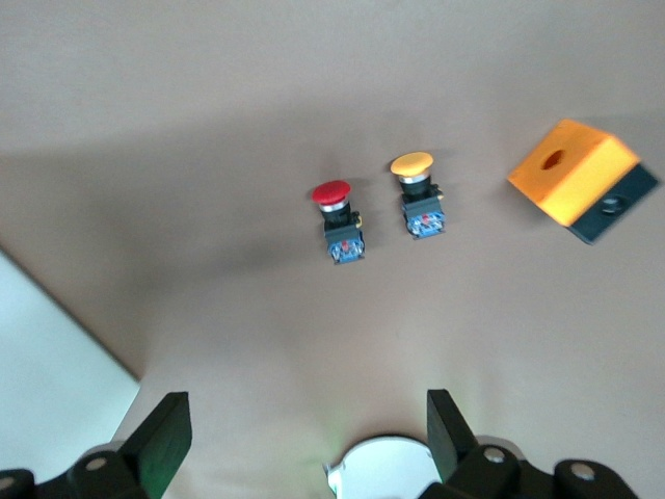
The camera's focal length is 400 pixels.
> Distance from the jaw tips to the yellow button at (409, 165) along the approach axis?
8.2 inches
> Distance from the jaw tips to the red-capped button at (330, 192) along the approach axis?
8.9 inches
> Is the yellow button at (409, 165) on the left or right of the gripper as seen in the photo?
right
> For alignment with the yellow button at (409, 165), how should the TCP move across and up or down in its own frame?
right: 3.1 inches and up: 4.4 inches
